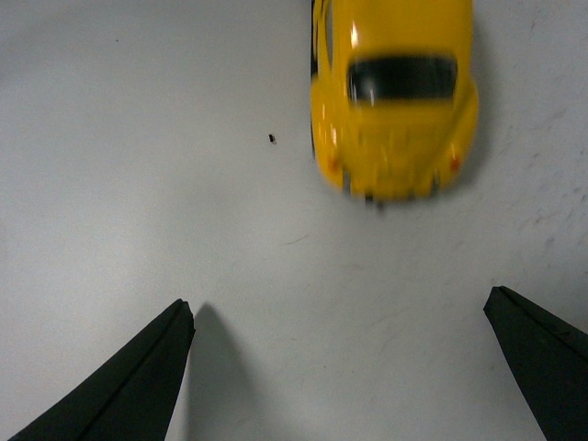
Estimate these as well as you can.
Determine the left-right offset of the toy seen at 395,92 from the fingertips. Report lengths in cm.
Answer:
1.6 cm right
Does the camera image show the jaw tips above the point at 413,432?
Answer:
yes
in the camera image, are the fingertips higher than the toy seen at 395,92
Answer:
no
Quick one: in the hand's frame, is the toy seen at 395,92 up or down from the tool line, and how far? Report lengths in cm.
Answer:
5.4 cm up
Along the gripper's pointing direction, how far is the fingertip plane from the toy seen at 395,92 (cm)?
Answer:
1.5 cm
